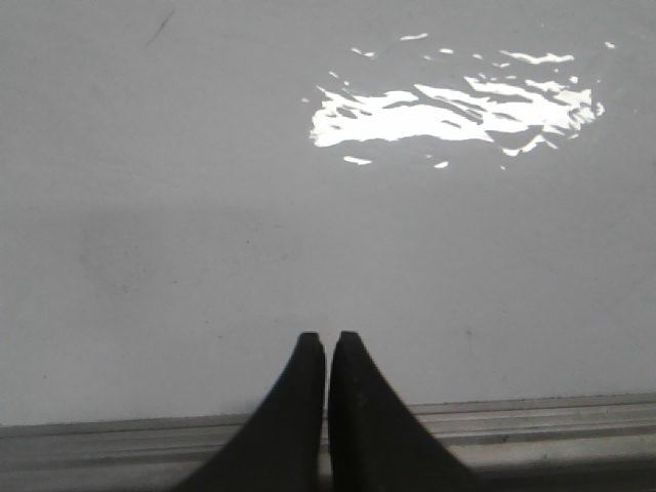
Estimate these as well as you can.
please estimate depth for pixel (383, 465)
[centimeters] 6.6
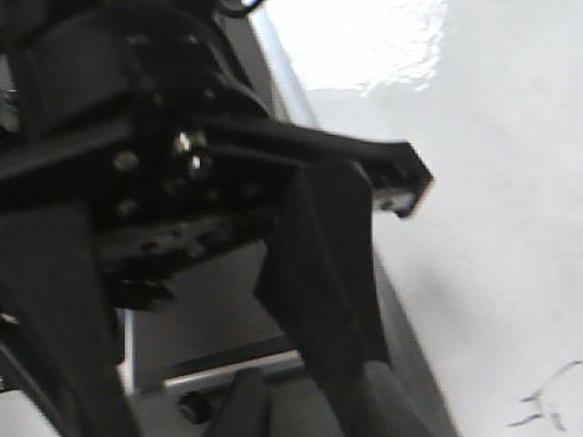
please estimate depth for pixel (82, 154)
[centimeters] 15.2
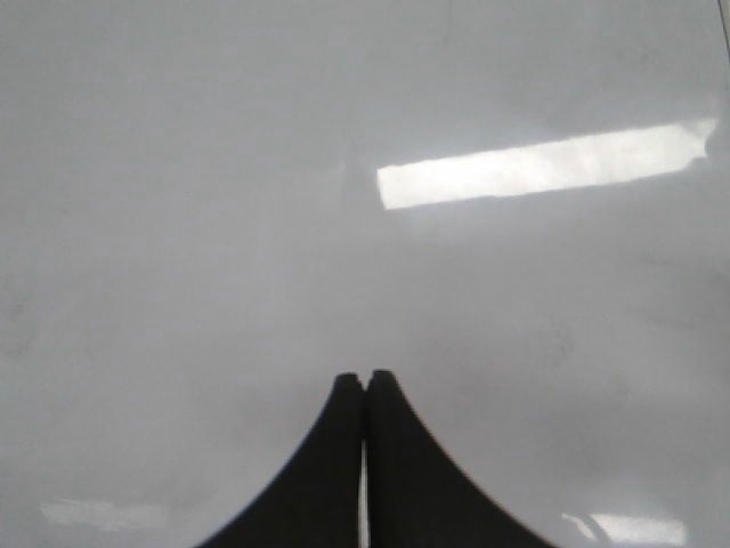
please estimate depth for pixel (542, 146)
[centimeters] 26.2
